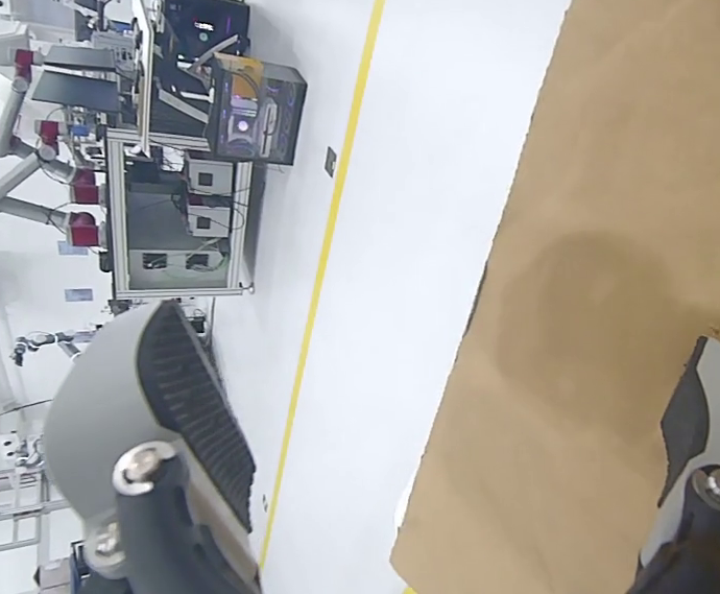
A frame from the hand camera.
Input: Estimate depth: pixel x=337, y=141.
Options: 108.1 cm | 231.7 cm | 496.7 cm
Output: 231.7 cm
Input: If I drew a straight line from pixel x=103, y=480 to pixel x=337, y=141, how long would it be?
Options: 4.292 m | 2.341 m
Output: 2.341 m
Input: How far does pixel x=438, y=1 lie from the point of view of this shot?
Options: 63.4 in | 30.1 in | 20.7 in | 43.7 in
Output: 63.4 in
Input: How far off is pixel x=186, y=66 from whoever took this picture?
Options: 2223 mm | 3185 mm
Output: 3185 mm
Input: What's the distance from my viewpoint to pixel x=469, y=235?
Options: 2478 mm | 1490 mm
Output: 1490 mm
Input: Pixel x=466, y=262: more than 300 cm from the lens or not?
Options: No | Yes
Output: No
